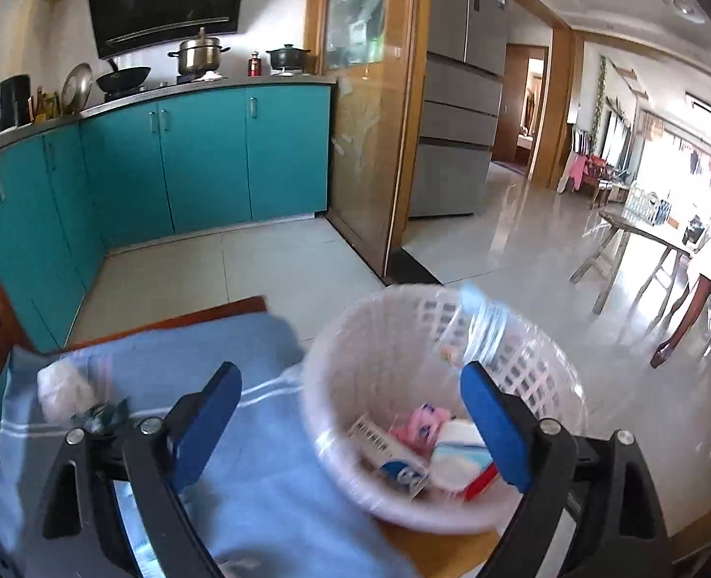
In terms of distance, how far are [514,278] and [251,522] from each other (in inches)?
56.96

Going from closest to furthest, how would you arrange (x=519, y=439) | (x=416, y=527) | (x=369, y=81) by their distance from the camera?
(x=519, y=439) → (x=416, y=527) → (x=369, y=81)

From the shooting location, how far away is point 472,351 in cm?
37.2

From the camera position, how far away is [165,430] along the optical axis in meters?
0.062

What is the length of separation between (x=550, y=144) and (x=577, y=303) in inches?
117.70

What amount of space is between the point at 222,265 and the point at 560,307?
60.54 inches

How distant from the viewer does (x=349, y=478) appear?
17.1 centimetres

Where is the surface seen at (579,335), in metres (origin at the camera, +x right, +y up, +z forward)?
(0.951, -0.201, 1.001)

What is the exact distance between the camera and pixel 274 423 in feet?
0.802

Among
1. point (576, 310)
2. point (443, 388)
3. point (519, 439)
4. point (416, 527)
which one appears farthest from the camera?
point (576, 310)

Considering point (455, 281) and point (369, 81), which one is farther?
point (455, 281)

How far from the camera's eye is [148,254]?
48.13 inches

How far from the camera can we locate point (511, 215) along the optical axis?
2.037 m

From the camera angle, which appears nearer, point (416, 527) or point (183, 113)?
point (416, 527)

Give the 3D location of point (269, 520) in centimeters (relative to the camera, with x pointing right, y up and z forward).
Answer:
(-6.5, -17.8, 17.3)

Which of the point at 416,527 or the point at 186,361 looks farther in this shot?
the point at 186,361

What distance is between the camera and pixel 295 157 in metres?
1.372

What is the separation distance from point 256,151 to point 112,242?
0.887 m

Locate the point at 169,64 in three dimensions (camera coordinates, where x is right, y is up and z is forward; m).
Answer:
(-0.991, 1.200, 1.027)

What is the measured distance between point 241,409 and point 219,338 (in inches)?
3.86

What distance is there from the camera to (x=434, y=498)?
0.921ft

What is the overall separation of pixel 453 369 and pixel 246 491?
11.80 inches

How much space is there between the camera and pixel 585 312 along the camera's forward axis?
112.7 centimetres
